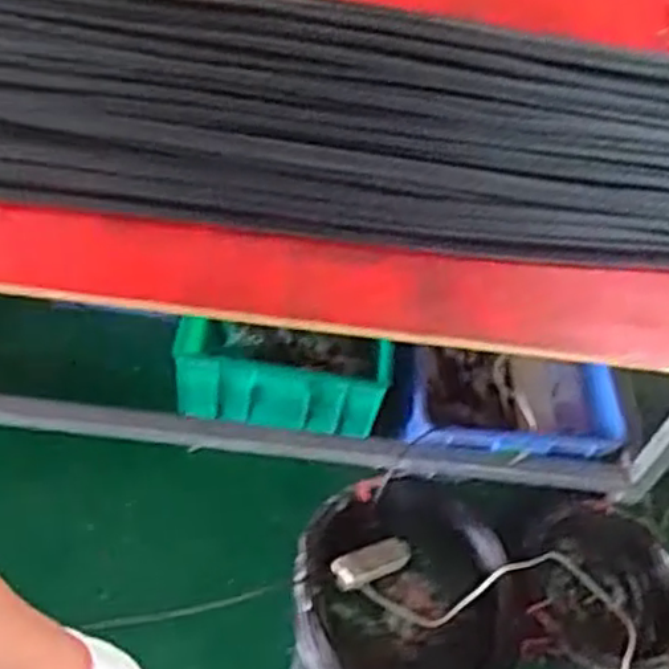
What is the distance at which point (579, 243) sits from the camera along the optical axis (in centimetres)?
118.8

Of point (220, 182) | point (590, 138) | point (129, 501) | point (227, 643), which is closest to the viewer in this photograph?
point (220, 182)

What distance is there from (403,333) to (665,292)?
0.38m

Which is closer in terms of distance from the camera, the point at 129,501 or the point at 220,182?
the point at 220,182

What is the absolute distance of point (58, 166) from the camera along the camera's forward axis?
1098 mm

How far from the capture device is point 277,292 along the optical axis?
1.06 metres

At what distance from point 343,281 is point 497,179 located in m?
0.29

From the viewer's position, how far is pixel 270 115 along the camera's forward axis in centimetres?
119.9

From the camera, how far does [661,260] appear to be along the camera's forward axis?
46.51 inches

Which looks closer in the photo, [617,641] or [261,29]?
[261,29]

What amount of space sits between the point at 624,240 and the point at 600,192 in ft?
0.25

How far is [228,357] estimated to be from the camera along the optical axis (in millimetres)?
1667

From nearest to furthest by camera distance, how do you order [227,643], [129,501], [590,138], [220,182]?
[220,182] → [590,138] → [227,643] → [129,501]

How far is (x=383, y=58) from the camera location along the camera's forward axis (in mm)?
1286

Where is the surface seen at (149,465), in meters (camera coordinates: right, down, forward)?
(-0.352, 0.247, 1.653)

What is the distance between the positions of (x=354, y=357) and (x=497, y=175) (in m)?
0.66

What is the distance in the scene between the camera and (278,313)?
3.470ft

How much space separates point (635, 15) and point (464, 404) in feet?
2.73

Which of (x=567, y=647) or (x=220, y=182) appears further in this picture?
(x=567, y=647)

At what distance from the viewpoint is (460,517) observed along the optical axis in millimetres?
1651

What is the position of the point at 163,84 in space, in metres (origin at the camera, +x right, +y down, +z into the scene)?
(-0.237, -0.349, 1.193)

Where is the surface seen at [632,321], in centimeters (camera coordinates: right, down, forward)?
(39.1, -1.8, 113.5)

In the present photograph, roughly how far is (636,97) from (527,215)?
0.945 feet
